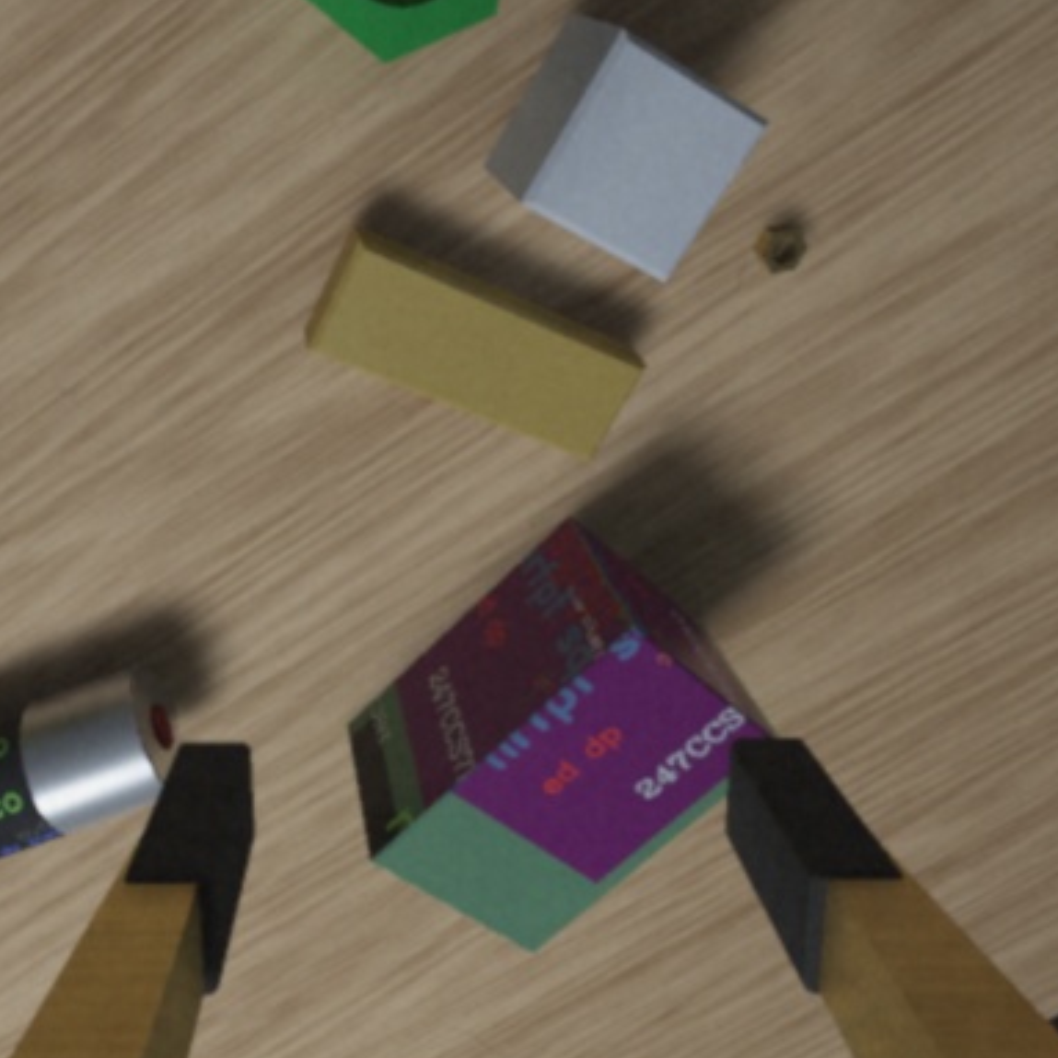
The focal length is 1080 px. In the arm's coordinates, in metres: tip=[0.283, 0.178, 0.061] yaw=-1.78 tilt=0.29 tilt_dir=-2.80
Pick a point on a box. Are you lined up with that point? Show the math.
Box: pixel (548, 741)
Where the gripper would land: (366, 399)
Gap right in the image ≈ 0.033 m
Gap up in the image ≈ -0.065 m
Image right, in the arm's axes = (cos(yaw), sin(yaw)) = (cos(-1.78), sin(-1.78)) = (-0.208, -0.978)
Image up, in the arm's axes = (-sin(yaw), cos(yaw)) = (0.978, -0.208)
Move = gap right * image right + gap up * image up = 0.033 * (-0.208, -0.978) + (-0.065) * (0.978, -0.208) = (-0.070, -0.019) m
New position = tip + move = (0.283, 0.178) + (-0.070, -0.019) = (0.213, 0.159) m
Distance to move = sqrt((-0.070)^2 + (-0.019)^2) = 0.073 m
Lined up (within 0.02 m)? 0.073 >= 0.02, so no
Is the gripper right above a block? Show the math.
Block: pixel (470, 343)
Where the gripper would land: (366, 399)
Gap right in the image ≈ 0.022 m
Gap up in the image ≈ 0.018 m
Image right, in the arm's axes = (cos(yaw), sin(yaw)) = (cos(-1.78), sin(-1.78)) = (-0.208, -0.978)
Image up, in the arm's axes = (-sin(yaw), cos(yaw)) = (0.978, -0.208)
Move = gap right * image right + gap up * image up = 0.022 * (-0.208, -0.978) + 0.018 * (0.978, -0.208) = (0.013, -0.025) m
New position = tip + move = (0.283, 0.178) + (0.013, -0.025) = (0.296, 0.153) m
Distance to move = sqrt(0.013^2 + (-0.025)^2) = 0.028 m
Lined up (within 0.02 m)? 0.028 >= 0.02, so no
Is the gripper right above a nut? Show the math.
Nut: pixel (785, 255)
Where the gripper would land: (366, 399)
Gap right in the image ≈ 0.098 m
Gap up in the image ≈ 0.028 m
Image right, in the arm's axes = (cos(yaw), sin(yaw)) = (cos(-1.78), sin(-1.78)) = (-0.208, -0.978)
Image up, in the arm's axes = (-sin(yaw), cos(yaw)) = (0.978, -0.208)
Move = gap right * image right + gap up * image up = 0.098 * (-0.208, -0.978) + 0.028 * (0.978, -0.208) = (0.007, -0.102) m
New position = tip + move = (0.283, 0.178) + (0.007, -0.102) = (0.290, 0.076) m
Distance to move = sqrt(0.007^2 + (-0.102)^2) = 0.102 m
Lined up (within 0.02 m)? 0.102 >= 0.02, so no
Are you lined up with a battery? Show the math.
Battery: pixel (34, 772)
Where the gripper would land: (366, 399)
Gap right in the image ≈ -0.083 m
Gap up in the image ≈ -0.074 m
Image right, in the arm's axes = (cos(yaw), sin(yaw)) = (cos(-1.78), sin(-1.78)) = (-0.208, -0.978)
Image up, in the arm's axes = (-sin(yaw), cos(yaw)) = (0.978, -0.208)
Move = gap right * image right + gap up * image up = -0.083 * (-0.208, -0.978) + (-0.074) * (0.978, -0.208) = (-0.055, 0.097) m
New position = tip + move = (0.283, 0.178) + (-0.055, 0.097) = (0.228, 0.275) m
Distance to move = sqrt((-0.055)^2 + 0.097^2) = 0.112 m
Lined up (within 0.02 m)? 0.112 >= 0.02, so no
